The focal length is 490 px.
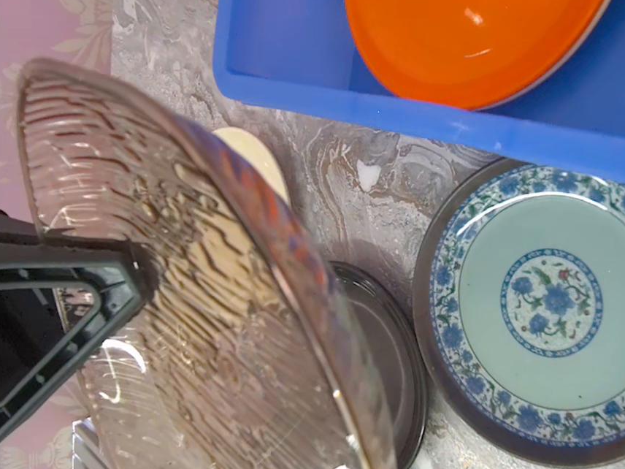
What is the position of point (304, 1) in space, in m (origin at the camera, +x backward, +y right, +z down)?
(-0.304, -0.002, -0.126)

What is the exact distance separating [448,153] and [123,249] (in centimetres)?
19.9

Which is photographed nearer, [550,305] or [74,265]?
[74,265]

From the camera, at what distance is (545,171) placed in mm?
241

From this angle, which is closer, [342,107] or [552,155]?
[552,155]

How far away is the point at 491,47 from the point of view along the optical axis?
0.250 m

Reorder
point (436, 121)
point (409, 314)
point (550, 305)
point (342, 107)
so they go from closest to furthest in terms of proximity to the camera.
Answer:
point (436, 121), point (342, 107), point (550, 305), point (409, 314)

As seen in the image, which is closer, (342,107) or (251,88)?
(342,107)

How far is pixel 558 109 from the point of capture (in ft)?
0.787

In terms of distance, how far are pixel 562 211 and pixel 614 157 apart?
0.108m

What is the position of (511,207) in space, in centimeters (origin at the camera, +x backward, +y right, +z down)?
(-26.0, 11.1, -1.4)

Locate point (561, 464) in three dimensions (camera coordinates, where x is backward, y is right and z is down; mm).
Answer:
(-224, 126, 108)

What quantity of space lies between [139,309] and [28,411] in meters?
0.051

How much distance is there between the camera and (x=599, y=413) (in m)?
0.224

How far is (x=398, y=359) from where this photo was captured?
1.009ft

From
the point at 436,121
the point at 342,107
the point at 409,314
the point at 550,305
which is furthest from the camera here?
the point at 409,314

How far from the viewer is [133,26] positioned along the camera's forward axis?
1.812ft

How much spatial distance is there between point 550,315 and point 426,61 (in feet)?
0.474

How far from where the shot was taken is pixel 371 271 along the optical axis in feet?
1.097

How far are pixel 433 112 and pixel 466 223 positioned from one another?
0.105 metres

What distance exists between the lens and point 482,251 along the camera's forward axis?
0.272 metres

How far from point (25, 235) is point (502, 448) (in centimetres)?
23.4

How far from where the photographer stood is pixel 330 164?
1.184 feet
